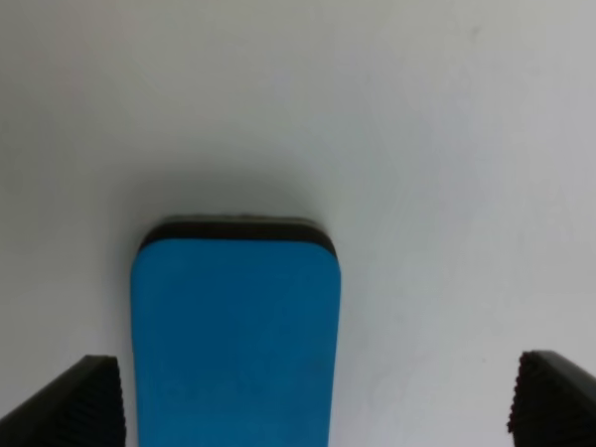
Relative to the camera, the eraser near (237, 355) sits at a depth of 14 centimeters.
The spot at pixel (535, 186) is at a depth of 15 centimeters.
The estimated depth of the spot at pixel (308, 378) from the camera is 15 centimeters.
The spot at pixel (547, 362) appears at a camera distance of 10 centimeters.
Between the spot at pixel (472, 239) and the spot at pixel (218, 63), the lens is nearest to the spot at pixel (218, 63).
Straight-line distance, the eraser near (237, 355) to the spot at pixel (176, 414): 2 centimeters.
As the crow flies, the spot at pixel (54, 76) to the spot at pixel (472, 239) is 10 centimeters.
